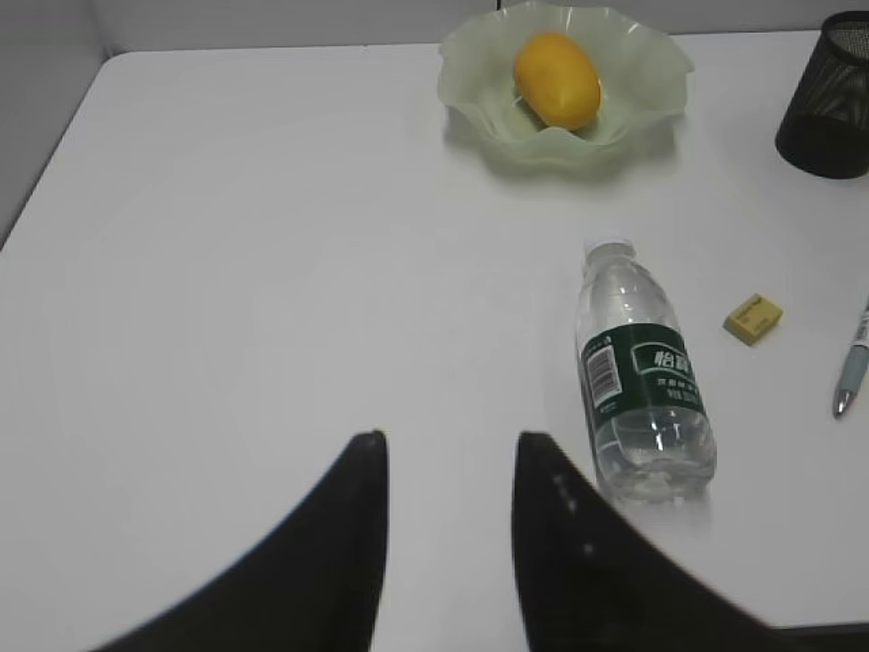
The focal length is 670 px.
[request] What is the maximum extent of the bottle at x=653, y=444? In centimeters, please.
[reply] I'd put the bottle at x=653, y=444 at 16.5 cm.
